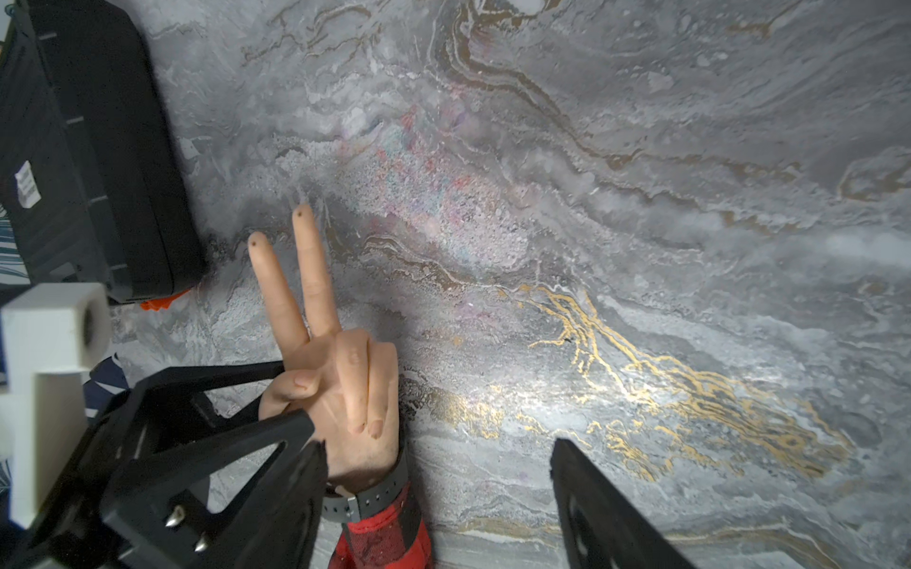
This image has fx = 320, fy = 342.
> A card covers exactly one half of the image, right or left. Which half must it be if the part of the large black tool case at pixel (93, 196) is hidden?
Left
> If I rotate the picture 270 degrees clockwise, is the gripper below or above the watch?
Above
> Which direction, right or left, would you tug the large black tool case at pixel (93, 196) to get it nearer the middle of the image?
Right
